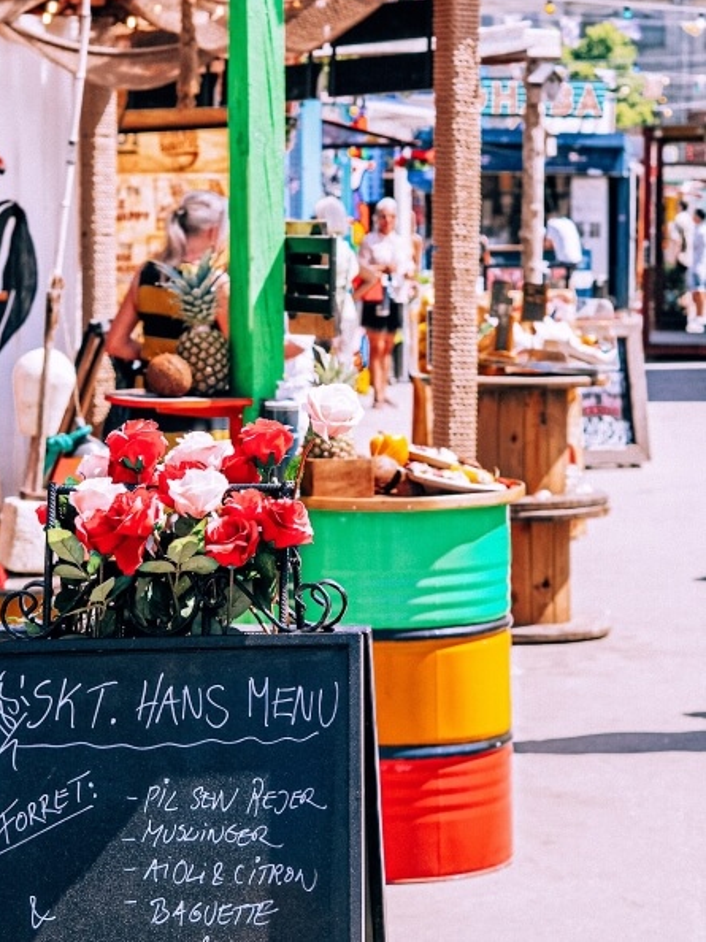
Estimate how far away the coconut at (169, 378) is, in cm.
1080.4
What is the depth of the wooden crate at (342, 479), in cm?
833.9
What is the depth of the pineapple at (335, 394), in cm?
849.4
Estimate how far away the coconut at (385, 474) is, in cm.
871.5
